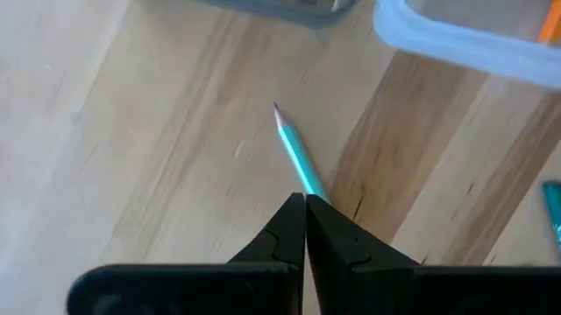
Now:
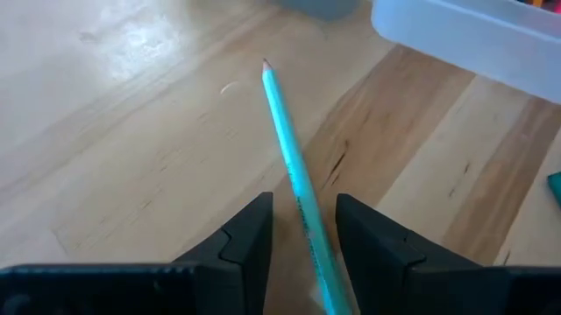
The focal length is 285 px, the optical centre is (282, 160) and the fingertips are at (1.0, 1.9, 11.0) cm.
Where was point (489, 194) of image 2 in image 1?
[487, 210]
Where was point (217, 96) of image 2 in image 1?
[235, 162]
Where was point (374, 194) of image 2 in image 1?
[389, 232]
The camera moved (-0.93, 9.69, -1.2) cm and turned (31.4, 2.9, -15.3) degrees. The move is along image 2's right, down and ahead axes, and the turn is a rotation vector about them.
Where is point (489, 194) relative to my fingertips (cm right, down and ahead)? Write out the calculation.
Match in image 1: (487, 210)
Lens distortion: small
With the camera's turn undone = (487, 210) rotated by (-31.4, -2.9, 15.3) degrees = (486, 482)
Parallax in y = 482 - 194 = 288 px
Pixels from centre = 482 - 160 = 322 px
Depth = (focal length * move down - pixels from centre * move ahead) / parallax = (285 * 9.69 - 322 * (-1.2)) / 288 = (2761.65 - (-386.4)) / 288 = 3148.05 / 288 = 10.9 cm
Right of the camera = (x - centre x) * depth / focal length = (489 - 282) * 10.9 / 285 = 7.9 cm
Down from the camera = (y - centre y) * depth / focal length = (194 - 160) * 10.9 / 285 = 1.3 cm
Offset = (right, down, depth) - fingertips = (7.9, 1.3, 10.9) - (1.0, 1.9, 11.0) = (6.9, -0.6, -0.1) cm
Is that point where the fingertips would close? no
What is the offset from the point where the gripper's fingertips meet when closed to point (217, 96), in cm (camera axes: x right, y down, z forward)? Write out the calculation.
Match in image 1: (235, 162)
Lens distortion: small
With the camera's turn undone = (235, 162) rotated by (-31.4, -2.9, 15.3) degrees = (189, 317)
Parallax in y = 317 - 96 = 221 px
Pixels from centre = 317 - 160 = 157 px
Depth = (focal length * move down - pixels from centre * move ahead) / parallax = (285 * 9.69 - 157 * (-1.2)) / 221 = (2761.65 - (-188.4)) / 221 = 2950.05 / 221 = 13.3 cm
Right of the camera = (x - centre x) * depth / focal length = (217 - 282) * 13.3 / 285 = -3.0 cm
Down from the camera = (y - centre y) * depth / focal length = (96 - 160) * 13.3 / 285 = -3.0 cm
Offset = (right, down, depth) - fingertips = (-3.0, -3.0, 13.3) - (1.0, 1.9, 11.0) = (-4.0, -4.9, 2.3) cm
Is that point where the fingertips would close? no
